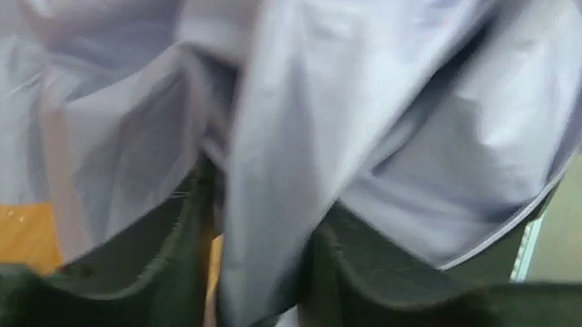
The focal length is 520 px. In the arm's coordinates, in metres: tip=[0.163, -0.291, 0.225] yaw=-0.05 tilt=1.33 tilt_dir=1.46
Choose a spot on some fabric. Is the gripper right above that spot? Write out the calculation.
Fabric: at (351, 45)
Where the gripper would land: (252, 170)
Gap right in the image: about 0.004 m
Gap up in the image: about 0.004 m
Image right, in the arm's axes = (cos(yaw), sin(yaw)) = (cos(-0.05), sin(-0.05)) = (0.999, -0.050)
Image up, in the arm's axes = (-sin(yaw), cos(yaw)) = (0.050, 0.999)
Move = gap right * image right + gap up * image up = 0.004 * (0.999, -0.050) + 0.004 * (0.050, 0.999) = (0.004, 0.004) m
New position = tip + move = (0.163, -0.291) + (0.004, 0.004) = (0.167, -0.287) m
Length of the move = sqrt(0.004^2 + 0.004^2) = 0.006 m
Lined up (within 0.02 m)? 0.006 < 0.02, so yes
